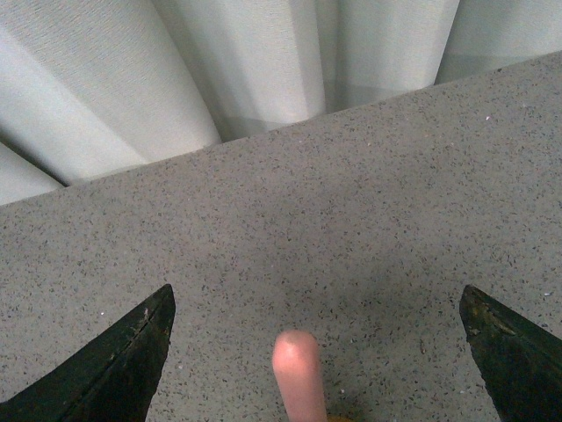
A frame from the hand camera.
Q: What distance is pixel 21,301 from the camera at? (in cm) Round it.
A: 31 cm or so.
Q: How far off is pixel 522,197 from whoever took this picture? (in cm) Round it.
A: About 27 cm.
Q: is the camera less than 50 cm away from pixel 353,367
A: yes
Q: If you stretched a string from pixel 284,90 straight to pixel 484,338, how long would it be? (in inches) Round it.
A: Straight line: 10 in.
